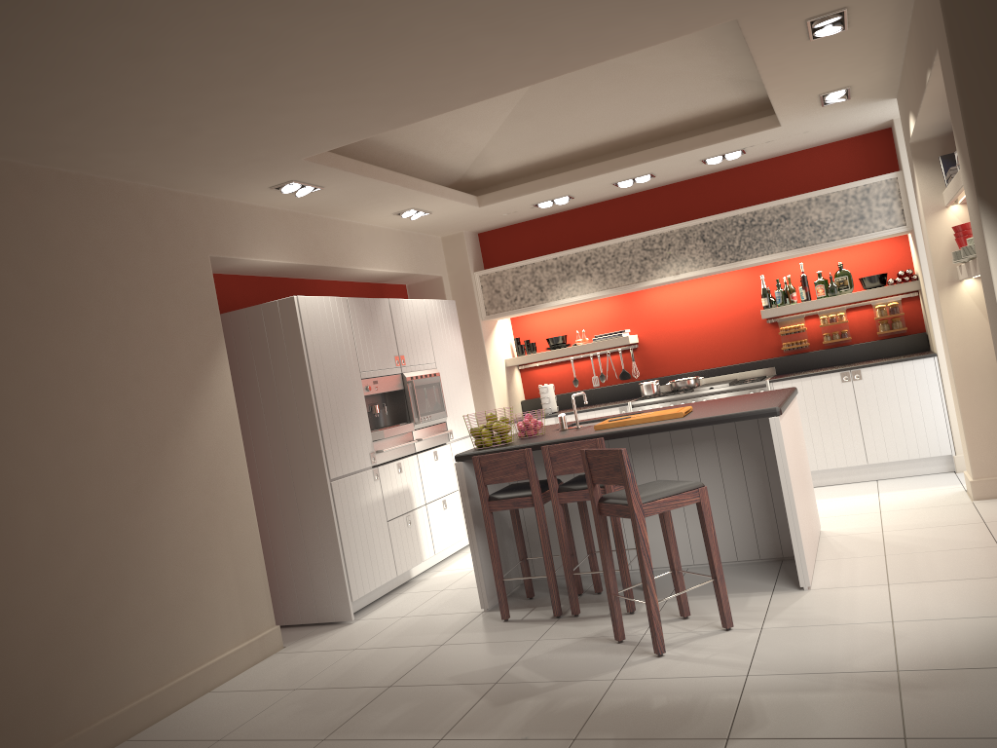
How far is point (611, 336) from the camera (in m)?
8.878
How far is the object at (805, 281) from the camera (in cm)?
812.8
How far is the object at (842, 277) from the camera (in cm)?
805.4
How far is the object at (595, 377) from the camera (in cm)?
920.5
